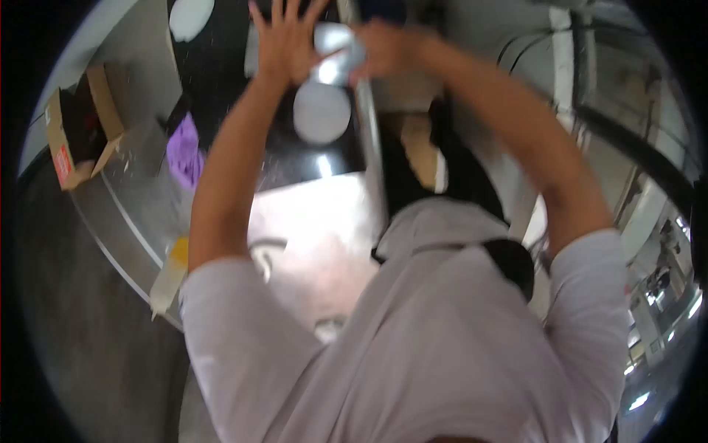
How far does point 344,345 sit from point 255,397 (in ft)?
0.315

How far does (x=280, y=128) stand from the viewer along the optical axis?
350mm

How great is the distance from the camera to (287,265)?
24.11 inches

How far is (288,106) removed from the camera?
1.071 ft

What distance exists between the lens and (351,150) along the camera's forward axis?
40.7 centimetres

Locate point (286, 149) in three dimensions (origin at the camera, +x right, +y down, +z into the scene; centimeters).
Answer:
(-14.1, -15.1, 38.2)

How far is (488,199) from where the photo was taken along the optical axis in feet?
1.953

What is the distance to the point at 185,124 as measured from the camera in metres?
0.314

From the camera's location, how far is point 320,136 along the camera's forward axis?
1.193 ft

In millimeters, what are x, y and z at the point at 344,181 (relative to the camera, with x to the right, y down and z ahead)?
(-42, -116, 514)

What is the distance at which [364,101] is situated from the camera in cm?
35.4

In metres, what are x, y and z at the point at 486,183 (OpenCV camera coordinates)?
(0.389, -0.152, 0.630)

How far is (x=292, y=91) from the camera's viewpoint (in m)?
0.315
